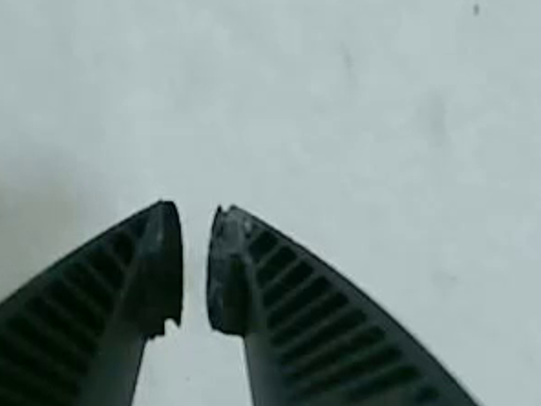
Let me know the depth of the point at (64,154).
Maybe 146 millimeters.
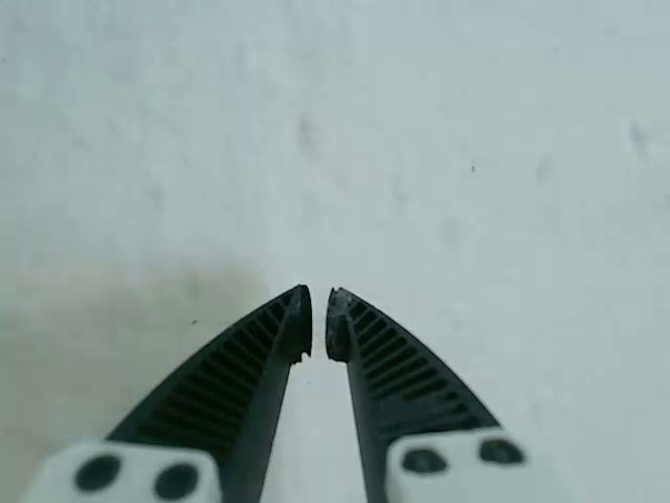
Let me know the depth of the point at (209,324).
Maybe 142 millimeters.
